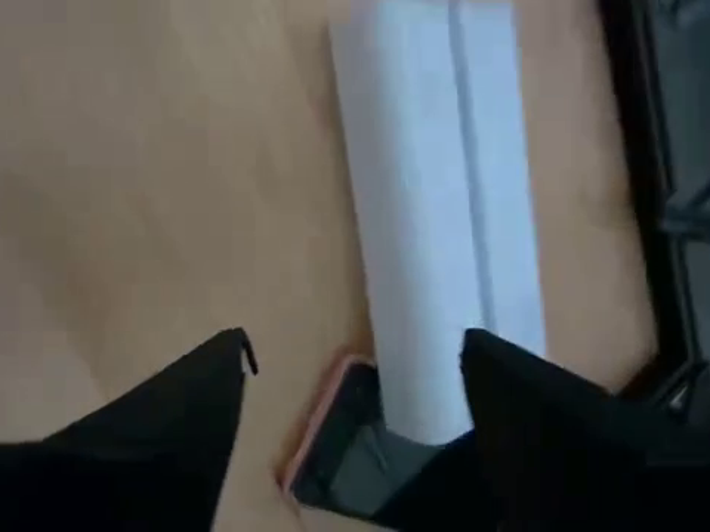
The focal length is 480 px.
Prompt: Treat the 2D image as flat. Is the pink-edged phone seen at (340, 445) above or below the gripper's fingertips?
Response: The pink-edged phone seen at (340, 445) appears below the gripper's fingertips in the 2D image.

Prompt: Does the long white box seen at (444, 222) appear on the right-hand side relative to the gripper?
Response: yep

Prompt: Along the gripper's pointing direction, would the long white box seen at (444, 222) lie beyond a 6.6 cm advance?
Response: yep

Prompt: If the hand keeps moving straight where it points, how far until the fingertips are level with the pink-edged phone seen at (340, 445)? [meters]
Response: Around 0.087 m forward.

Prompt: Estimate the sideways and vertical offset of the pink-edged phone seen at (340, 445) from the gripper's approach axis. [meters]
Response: It's 0.006 m right and 0.102 m down in the gripper's frame.

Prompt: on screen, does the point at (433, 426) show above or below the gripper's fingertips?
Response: In the 2D image, the point at (433, 426) is below the gripper's fingertips.

